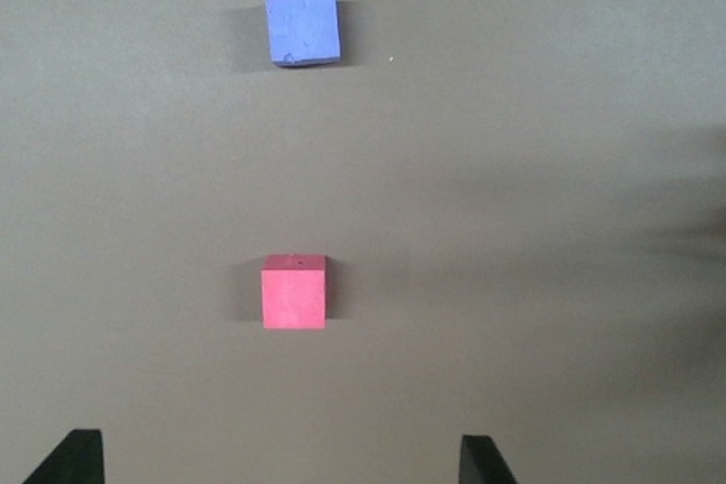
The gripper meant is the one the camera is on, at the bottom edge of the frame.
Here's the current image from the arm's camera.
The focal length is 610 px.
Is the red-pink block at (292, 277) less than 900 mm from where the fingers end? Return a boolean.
True
